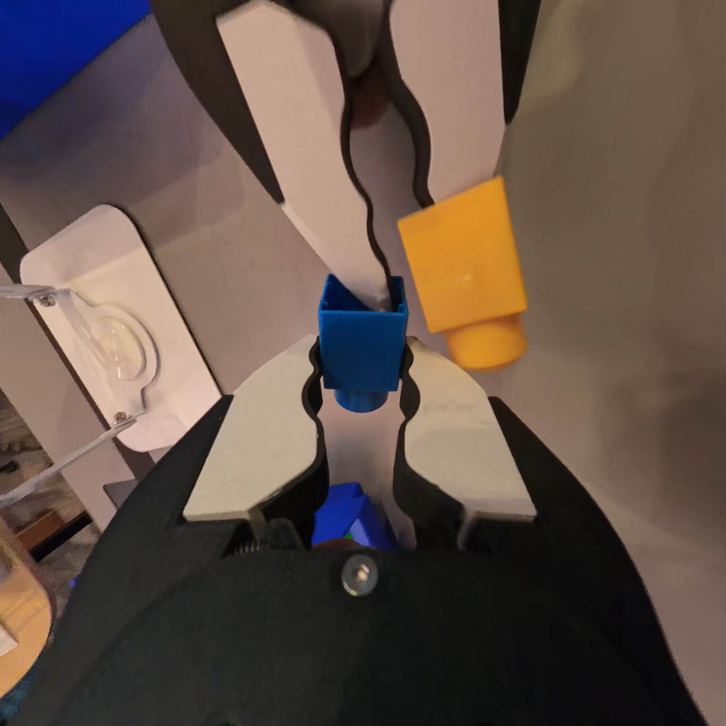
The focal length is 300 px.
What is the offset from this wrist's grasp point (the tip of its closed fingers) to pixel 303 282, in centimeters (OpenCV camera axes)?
(-4.6, -5.3, 9.6)

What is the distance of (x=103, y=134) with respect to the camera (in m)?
0.238

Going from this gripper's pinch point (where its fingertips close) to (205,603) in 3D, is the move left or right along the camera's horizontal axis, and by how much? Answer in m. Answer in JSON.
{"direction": "left", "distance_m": 0.024}

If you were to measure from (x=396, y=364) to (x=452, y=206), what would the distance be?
56 millimetres

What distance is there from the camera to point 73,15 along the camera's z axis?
18.5 centimetres

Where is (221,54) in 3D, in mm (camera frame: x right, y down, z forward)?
(-36, -78, 77)

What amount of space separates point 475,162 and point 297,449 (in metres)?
0.094

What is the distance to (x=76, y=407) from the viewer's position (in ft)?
1.189

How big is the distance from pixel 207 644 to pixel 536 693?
0.043 metres

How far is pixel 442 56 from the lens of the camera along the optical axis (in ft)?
0.252

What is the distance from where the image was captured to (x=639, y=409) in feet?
0.686

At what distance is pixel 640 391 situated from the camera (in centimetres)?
20.5

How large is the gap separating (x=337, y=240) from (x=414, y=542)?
303 millimetres

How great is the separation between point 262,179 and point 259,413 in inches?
2.73

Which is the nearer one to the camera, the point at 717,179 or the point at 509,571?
the point at 509,571

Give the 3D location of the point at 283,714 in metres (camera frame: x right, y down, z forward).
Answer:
(-0.010, 0.042, 0.037)

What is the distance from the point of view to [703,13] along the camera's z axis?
0.143 m

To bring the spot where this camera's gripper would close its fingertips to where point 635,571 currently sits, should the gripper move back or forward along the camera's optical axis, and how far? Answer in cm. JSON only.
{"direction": "back", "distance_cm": 9.0}

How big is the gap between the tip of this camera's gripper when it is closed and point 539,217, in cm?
14.1

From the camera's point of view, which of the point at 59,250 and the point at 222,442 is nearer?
the point at 222,442

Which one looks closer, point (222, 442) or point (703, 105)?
point (222, 442)

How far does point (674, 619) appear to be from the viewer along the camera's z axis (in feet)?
0.842

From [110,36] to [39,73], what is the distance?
2.32 inches

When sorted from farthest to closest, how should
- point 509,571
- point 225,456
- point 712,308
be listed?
point 712,308, point 225,456, point 509,571

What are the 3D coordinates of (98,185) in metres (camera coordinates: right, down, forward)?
(-0.222, -0.149, 0.255)

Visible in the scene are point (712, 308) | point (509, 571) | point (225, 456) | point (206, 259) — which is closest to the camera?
point (509, 571)

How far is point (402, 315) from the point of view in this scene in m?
0.104
